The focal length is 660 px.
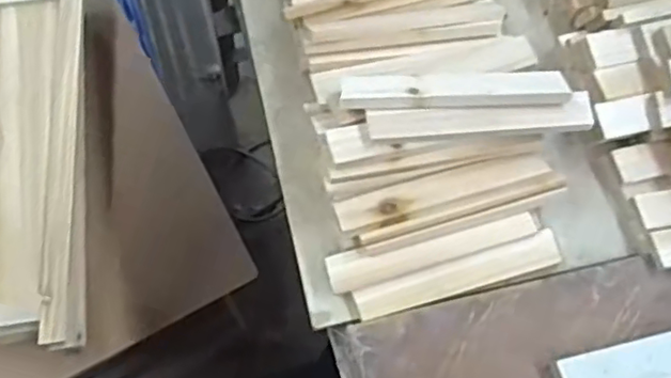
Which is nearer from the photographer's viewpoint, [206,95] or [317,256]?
[317,256]

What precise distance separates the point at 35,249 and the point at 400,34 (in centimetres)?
46.7

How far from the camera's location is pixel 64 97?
78.4 cm

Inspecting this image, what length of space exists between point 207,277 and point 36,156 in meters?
0.241

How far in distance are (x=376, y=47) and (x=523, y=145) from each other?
13.5 centimetres

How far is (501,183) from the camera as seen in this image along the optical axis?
0.477 metres

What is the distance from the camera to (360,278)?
0.470 m

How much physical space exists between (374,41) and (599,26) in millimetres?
184

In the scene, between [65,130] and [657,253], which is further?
[65,130]

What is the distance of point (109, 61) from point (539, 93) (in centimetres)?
63.1

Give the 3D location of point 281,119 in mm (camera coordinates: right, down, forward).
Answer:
(-44, -57, 534)

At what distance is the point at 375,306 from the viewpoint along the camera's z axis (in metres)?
0.472

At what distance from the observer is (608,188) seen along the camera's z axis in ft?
1.682

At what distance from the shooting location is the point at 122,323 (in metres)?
0.764

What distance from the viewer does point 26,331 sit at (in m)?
0.700

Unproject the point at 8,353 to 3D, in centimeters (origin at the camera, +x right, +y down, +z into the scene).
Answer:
(-36.4, 18.4, 73.5)

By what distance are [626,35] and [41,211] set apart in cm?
61.3

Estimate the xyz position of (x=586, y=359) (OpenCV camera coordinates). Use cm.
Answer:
(17.2, 11.7, 45.3)

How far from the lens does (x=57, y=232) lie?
2.361 ft

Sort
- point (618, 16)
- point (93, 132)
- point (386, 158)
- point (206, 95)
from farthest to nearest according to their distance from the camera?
point (206, 95), point (93, 132), point (618, 16), point (386, 158)

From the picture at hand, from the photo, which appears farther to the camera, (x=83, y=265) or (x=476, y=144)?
(x=83, y=265)

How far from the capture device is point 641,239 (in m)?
0.494

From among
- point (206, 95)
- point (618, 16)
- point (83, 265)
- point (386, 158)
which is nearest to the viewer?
point (386, 158)
